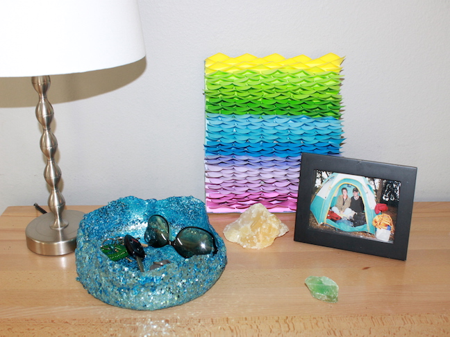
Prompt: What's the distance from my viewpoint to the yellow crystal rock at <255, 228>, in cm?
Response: 117.7 cm

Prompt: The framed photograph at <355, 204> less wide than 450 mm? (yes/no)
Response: yes

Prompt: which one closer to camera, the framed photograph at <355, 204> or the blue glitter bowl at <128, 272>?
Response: the blue glitter bowl

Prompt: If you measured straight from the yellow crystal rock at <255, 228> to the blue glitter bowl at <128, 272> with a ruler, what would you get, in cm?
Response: 27.9 cm

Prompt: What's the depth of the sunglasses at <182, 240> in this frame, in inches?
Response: 43.1 in

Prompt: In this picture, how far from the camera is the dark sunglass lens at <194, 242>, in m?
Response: 1.081 m

